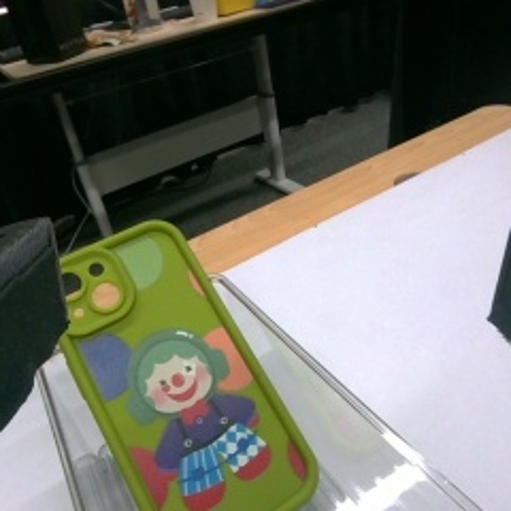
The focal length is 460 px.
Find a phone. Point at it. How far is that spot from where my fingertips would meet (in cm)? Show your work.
Where the fingertips would meet: at (287, 264), depth ≈ 11.2 cm
Phone: at (211, 450), depth ≈ 20.0 cm
Ahead = object depth − fingertip depth = 20.0 − 11.2 = 8.8 cm
Right of the fingertips ≈ -2.5 cm
Down from the fingertips ≈ 8.2 cm
Total distance = √(ahead² + right² + down²) = √(8.8² + (-2.5)² + 8.2²) = 12.3 cm
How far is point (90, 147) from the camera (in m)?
1.76
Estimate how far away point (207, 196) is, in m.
2.01
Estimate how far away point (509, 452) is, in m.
0.21
